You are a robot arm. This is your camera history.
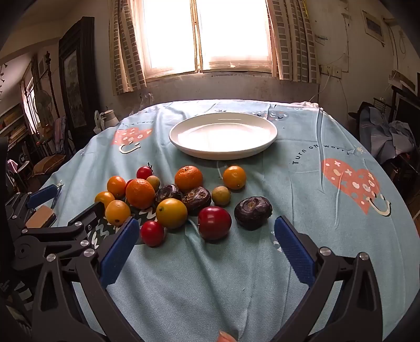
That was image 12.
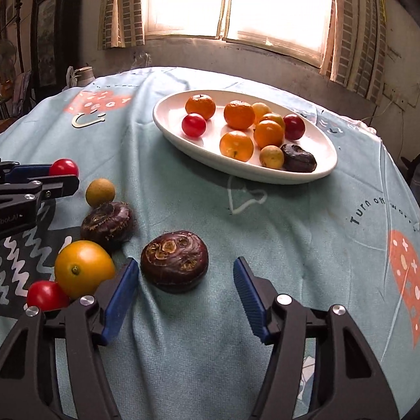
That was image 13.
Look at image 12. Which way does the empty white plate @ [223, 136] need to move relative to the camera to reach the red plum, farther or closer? closer
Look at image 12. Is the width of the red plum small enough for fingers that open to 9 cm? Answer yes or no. yes
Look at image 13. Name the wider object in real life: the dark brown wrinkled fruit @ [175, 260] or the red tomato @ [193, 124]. the dark brown wrinkled fruit
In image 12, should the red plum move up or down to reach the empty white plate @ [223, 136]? up
